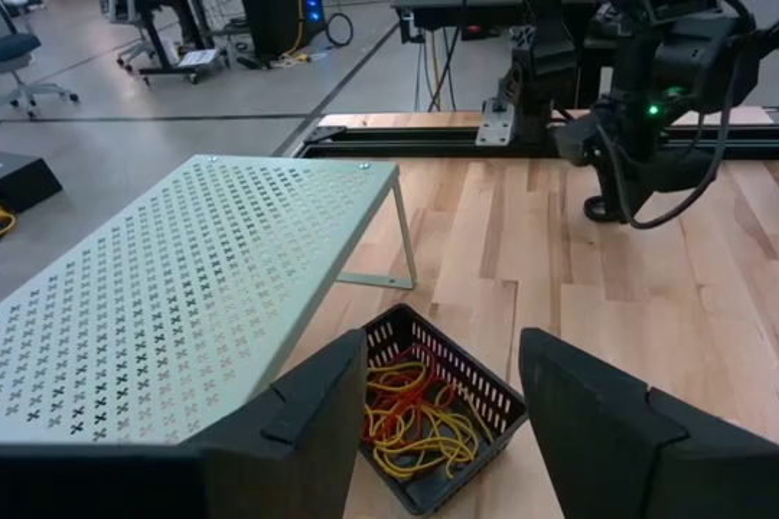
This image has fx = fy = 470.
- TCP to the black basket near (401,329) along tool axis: 11.3 inches.
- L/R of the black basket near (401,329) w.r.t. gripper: Left.
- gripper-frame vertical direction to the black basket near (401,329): Down.
